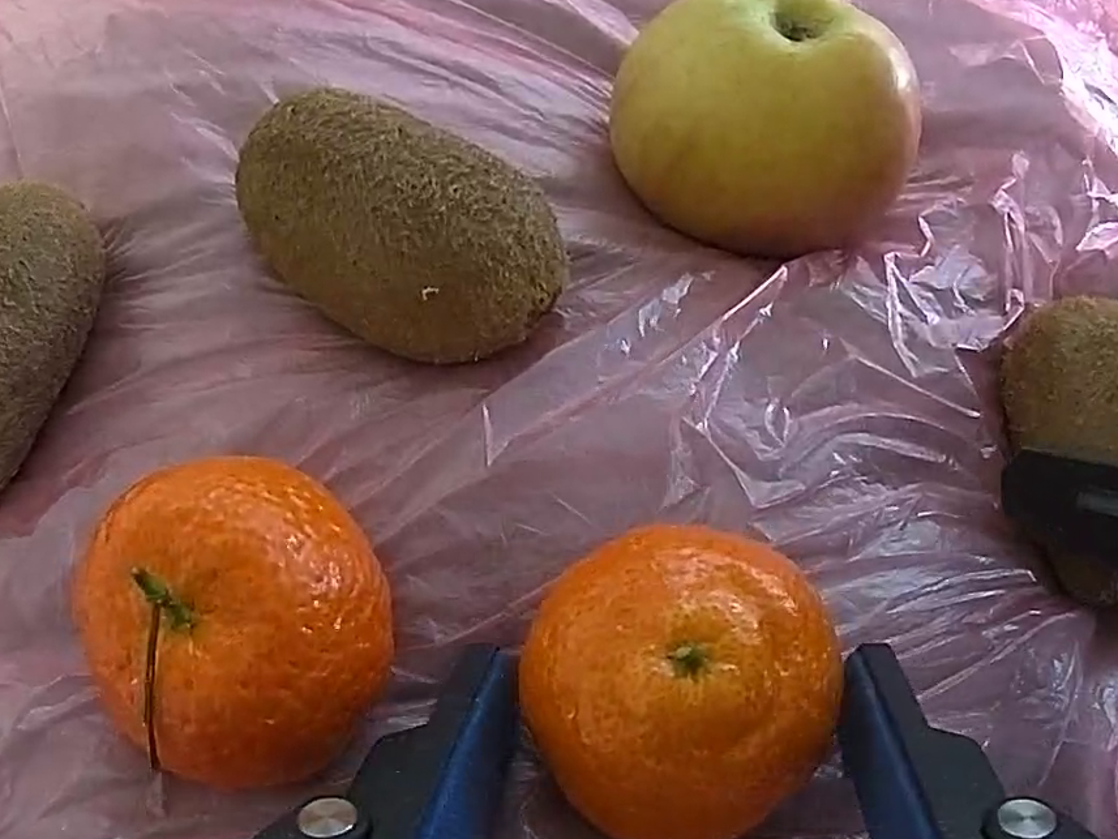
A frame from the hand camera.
Prompt: To get the yellow-green apple sharp after focusing on the mandarin seen at (680, 685), would the focus have to move farther out?
Response: yes

Prompt: Which fits the blank to make this false, farther from or closer to: 'the mandarin seen at (680, 685) is ___ the camera than the yellow-green apple'?
Response: farther from

Prompt: Splitting the image down the middle and listing items per half, on which half's list, left or right, does the yellow-green apple not appear?
Response: left

Prompt: If the image were displayed upside down on a monitor, which of the yellow-green apple or the mandarin seen at (680, 685) would a viewer see further up the screen?
Response: the mandarin

Prompt: After a quarter turn to the right, which edge would the yellow-green apple be closer to, the bottom or top?
Response: bottom

